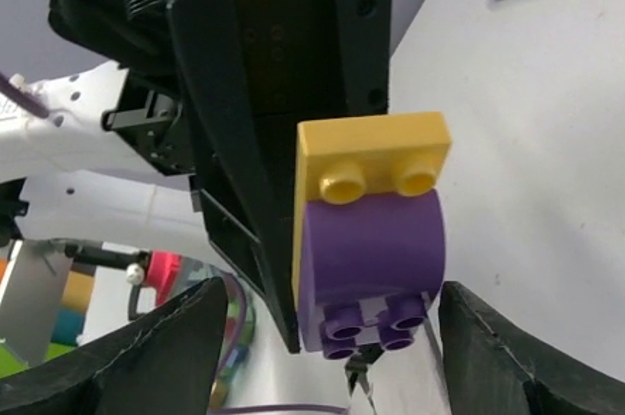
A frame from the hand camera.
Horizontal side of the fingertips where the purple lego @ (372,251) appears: right
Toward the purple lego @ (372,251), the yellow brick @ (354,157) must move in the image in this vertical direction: down.
